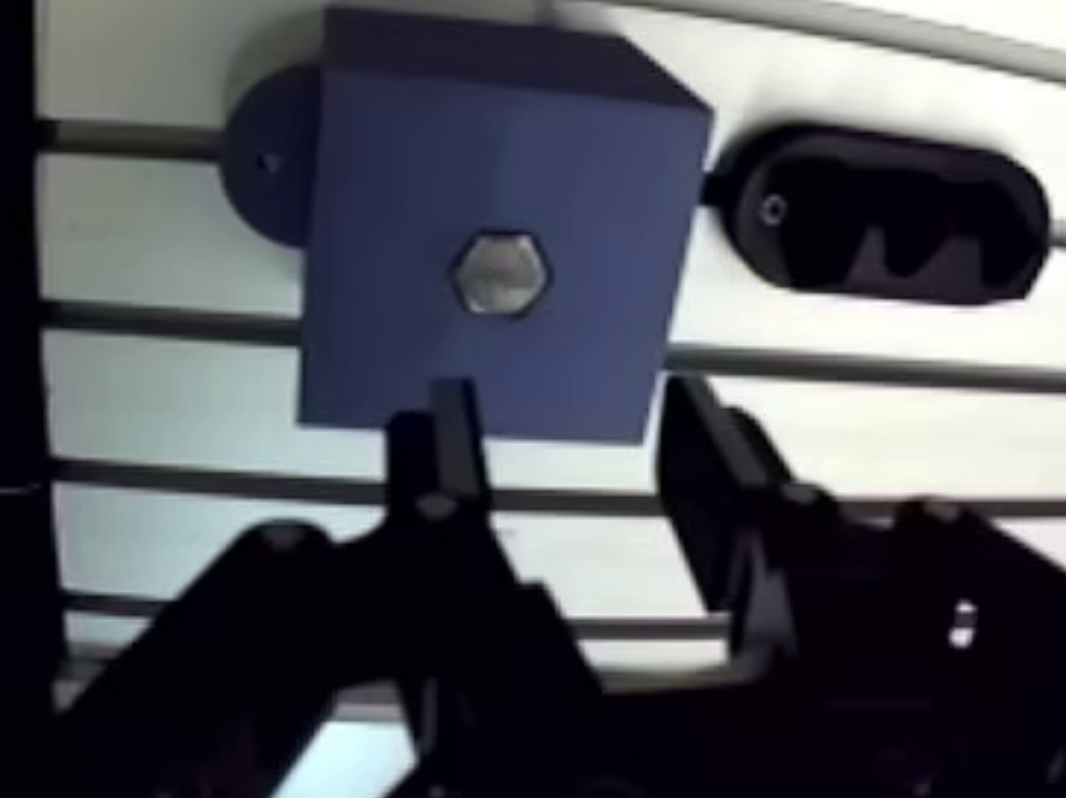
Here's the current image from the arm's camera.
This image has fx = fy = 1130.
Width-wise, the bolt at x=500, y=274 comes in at 18 millimetres.
